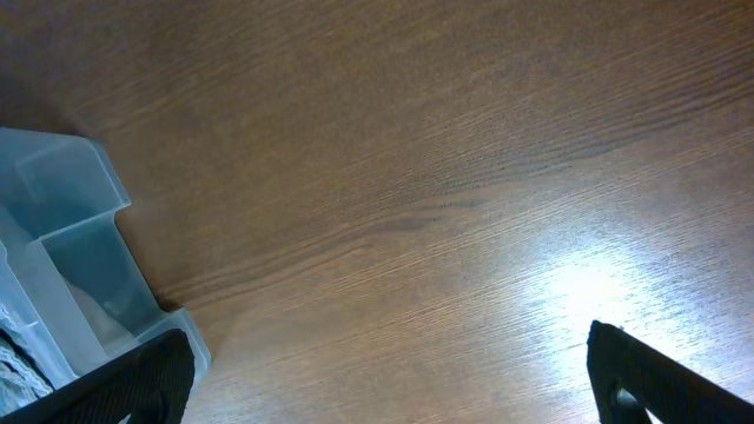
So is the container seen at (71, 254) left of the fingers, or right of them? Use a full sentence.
Horizontally, the container seen at (71, 254) is offset from the gripper to the left.
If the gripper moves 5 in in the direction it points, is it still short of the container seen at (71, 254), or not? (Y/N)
Y
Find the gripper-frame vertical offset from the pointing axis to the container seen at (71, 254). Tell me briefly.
You'd move 2.9 in down.
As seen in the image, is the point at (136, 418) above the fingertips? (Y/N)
N.
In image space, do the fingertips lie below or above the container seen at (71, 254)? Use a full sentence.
The fingertips appear below the container seen at (71, 254) in the picture.
